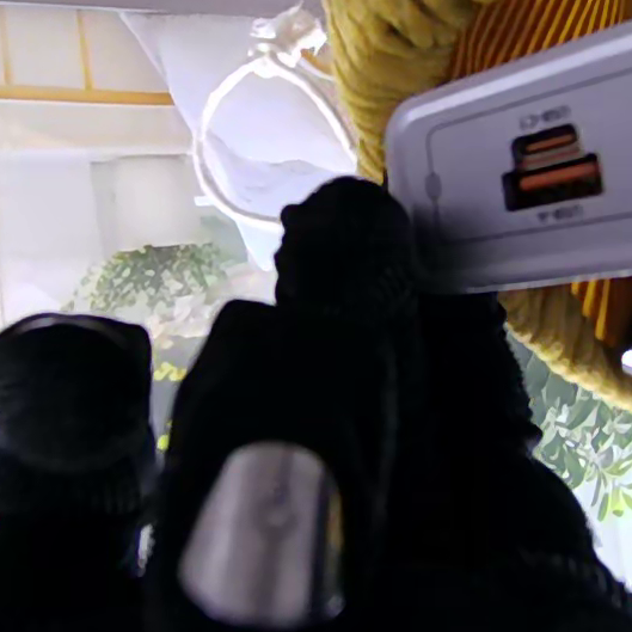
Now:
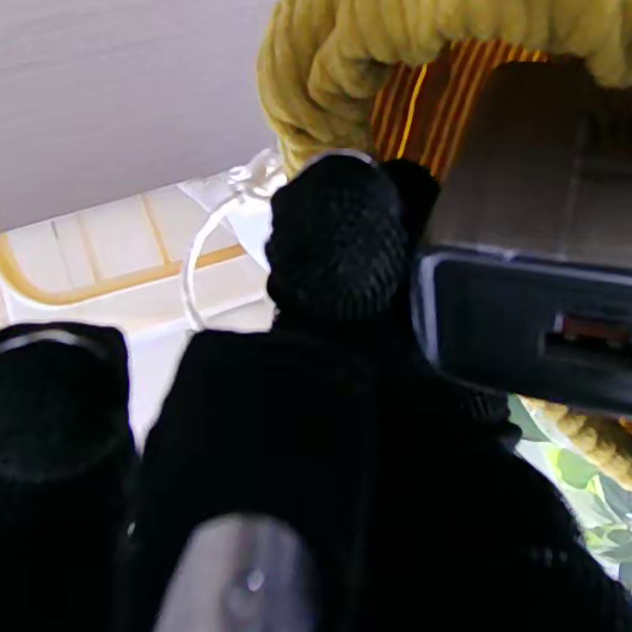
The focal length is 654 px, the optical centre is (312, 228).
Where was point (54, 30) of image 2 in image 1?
out of view
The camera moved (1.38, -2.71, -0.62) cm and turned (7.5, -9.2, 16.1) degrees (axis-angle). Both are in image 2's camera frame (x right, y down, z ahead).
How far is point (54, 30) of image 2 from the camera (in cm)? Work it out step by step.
In image 1: out of view, so can't triangulate
Estimated depth ~ 30.9 cm
